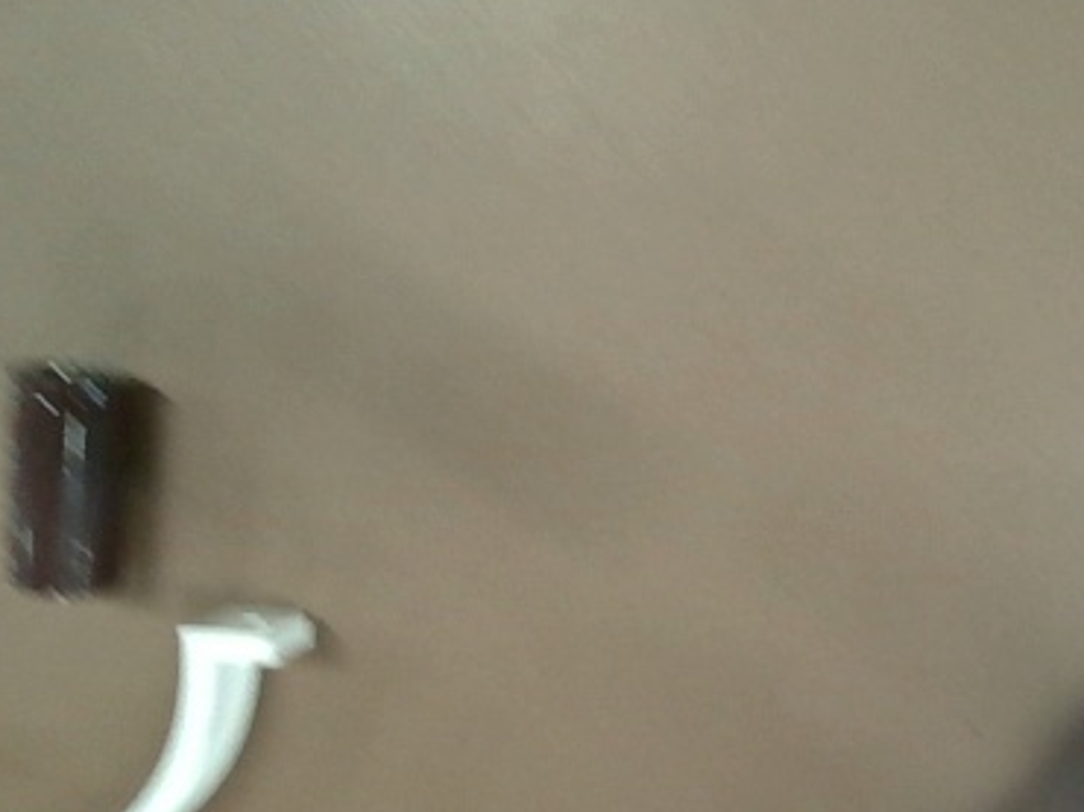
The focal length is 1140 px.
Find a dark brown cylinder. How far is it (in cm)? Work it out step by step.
Pixel: (71, 482)
Edges: (75, 597), (87, 369)
Size in the image = sqrt((87 - 75)**2 + (597 - 369)**2) = 228 px
Real size ~ 6.3 cm
Depth = focal length * real size / size in the image = 1140 * 6.3 / 228 = 31.5 cm
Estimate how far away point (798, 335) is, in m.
0.30
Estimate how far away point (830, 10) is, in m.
0.28
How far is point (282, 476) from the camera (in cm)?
32.4
